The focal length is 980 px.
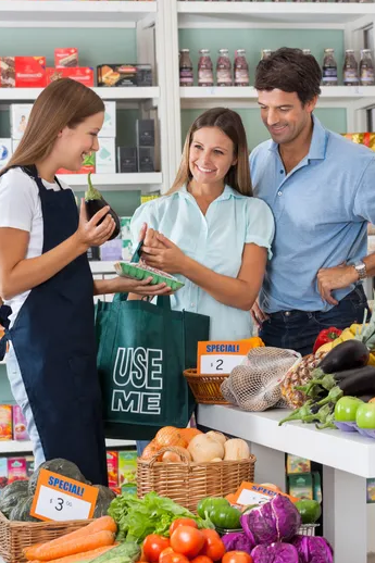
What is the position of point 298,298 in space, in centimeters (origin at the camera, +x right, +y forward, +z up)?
(33, 297, -5)

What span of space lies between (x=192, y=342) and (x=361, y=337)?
0.57 meters

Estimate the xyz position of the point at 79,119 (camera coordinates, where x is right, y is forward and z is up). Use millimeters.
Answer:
(-281, 2573, 424)

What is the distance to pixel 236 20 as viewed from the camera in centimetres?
489

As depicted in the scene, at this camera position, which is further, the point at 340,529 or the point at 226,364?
the point at 226,364

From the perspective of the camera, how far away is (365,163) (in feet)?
9.85

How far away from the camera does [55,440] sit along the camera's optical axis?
97.7 inches

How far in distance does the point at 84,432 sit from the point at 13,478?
2127mm

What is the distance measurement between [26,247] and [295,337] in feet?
3.02

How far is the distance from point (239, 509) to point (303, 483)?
275cm

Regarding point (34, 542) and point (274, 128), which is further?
point (274, 128)

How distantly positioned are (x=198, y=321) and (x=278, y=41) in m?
2.72

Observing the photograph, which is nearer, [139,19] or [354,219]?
[354,219]

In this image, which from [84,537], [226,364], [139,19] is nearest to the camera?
[84,537]

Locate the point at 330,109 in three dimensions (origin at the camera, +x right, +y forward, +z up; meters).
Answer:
(0.75, 5.16, 0.90)

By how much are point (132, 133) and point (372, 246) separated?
51.5 inches

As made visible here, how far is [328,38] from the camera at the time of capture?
5.12 meters

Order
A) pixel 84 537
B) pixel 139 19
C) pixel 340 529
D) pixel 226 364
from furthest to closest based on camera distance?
pixel 139 19 → pixel 226 364 → pixel 340 529 → pixel 84 537

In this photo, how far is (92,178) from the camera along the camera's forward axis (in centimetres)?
450

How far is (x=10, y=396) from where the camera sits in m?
4.86

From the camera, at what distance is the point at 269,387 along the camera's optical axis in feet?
8.03

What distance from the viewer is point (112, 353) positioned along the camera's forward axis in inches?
106

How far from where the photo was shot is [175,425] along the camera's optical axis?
2.71 m
